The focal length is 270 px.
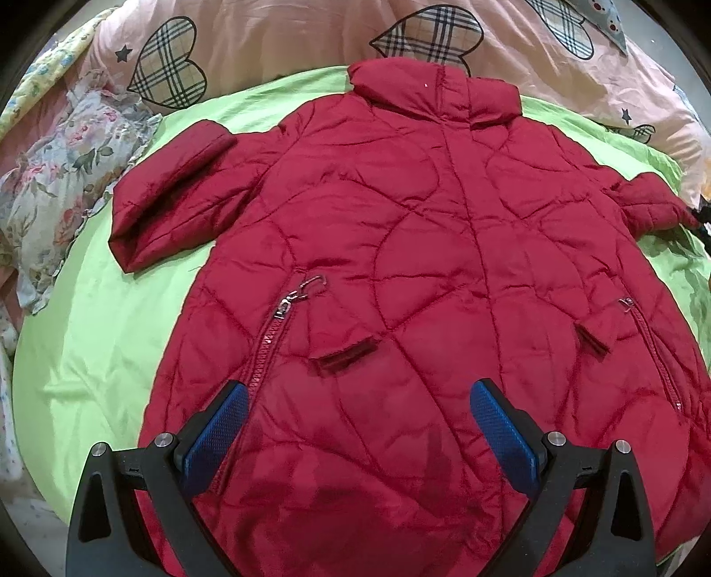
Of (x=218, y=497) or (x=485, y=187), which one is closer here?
(x=218, y=497)

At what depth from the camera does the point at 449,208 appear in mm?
263

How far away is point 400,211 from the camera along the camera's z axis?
257 millimetres

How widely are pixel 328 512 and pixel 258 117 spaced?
1.762ft

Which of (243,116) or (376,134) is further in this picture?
(243,116)

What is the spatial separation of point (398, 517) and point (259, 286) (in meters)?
0.213

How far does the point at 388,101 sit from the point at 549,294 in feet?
1.158

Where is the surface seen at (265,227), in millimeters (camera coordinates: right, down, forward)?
(-93, -71, 259)

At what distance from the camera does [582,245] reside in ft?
0.764

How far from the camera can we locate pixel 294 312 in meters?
0.214

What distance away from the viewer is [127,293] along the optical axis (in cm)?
26.1

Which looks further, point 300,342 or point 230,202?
point 230,202

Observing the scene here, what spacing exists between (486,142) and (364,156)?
20.5 cm

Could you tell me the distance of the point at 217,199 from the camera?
10.89 inches

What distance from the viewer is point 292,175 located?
11.15 inches

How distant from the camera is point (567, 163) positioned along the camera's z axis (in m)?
0.300

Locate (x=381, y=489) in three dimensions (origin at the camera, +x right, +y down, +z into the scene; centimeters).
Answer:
(1.6, 13.0, 15.4)
